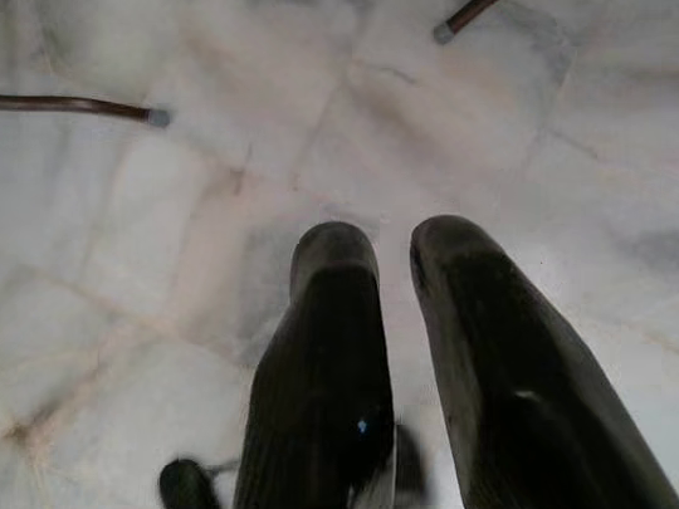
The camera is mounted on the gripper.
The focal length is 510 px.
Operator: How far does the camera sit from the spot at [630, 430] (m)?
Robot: 0.062 m
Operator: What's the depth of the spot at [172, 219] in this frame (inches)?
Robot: 28.4 in
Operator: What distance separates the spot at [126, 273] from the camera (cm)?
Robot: 72.3 cm
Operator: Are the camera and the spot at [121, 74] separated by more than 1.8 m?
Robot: No
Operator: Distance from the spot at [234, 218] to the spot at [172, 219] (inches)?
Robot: 3.7 in
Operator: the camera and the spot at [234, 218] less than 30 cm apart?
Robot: No
